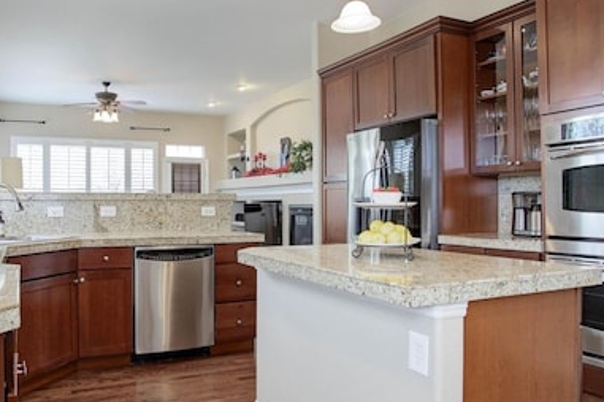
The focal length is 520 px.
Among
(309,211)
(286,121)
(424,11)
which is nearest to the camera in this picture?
(424,11)

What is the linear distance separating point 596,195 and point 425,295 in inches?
73.5

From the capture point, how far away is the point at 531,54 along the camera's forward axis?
363cm

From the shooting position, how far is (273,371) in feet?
8.26

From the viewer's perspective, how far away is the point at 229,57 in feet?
19.7

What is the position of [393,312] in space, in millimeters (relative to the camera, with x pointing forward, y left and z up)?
(1770, -292, -366)

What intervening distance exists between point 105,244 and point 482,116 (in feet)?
9.24

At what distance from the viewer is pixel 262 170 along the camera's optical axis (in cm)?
762

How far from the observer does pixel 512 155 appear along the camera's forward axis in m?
3.68

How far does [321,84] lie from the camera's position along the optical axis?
16.6 ft

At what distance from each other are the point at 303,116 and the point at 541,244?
15.9 ft

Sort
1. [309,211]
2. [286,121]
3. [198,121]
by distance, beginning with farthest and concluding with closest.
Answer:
[198,121] → [286,121] → [309,211]

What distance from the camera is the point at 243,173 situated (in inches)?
356

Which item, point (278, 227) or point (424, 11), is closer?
point (424, 11)

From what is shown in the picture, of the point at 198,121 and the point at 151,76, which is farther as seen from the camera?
the point at 198,121

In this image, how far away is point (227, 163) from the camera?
31.9 feet

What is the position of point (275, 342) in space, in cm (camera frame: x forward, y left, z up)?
(250, 14, -68)

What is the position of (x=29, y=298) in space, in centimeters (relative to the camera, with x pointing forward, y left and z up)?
(288, 159, -57)

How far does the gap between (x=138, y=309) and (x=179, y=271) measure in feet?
1.25

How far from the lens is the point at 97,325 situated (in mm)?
3374

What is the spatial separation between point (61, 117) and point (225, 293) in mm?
6097

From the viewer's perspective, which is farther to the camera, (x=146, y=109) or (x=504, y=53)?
(x=146, y=109)

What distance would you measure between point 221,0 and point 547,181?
2.86m
